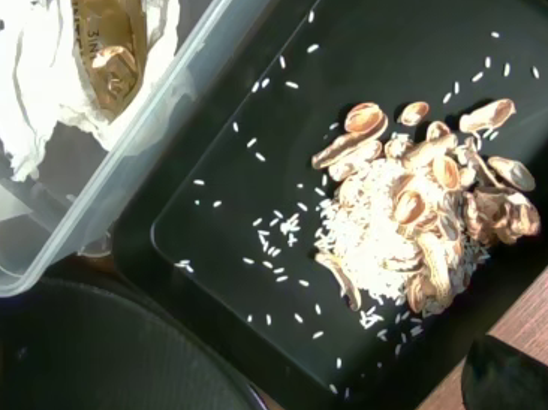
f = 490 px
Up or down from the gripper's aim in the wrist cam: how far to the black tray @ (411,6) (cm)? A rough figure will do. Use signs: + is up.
5
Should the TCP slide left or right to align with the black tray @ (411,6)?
right
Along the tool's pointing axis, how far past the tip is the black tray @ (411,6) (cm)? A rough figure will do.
22
